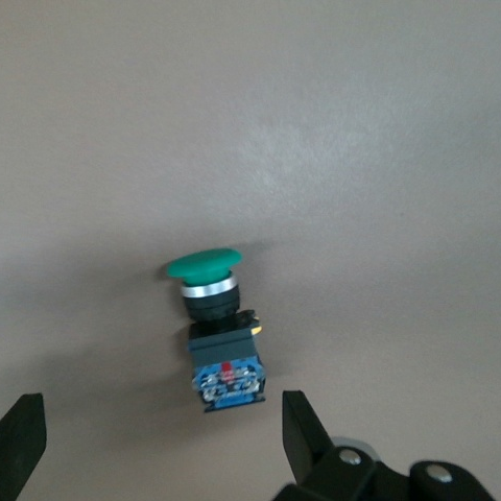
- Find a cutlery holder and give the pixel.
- No cutlery holder in view, so I can't say.
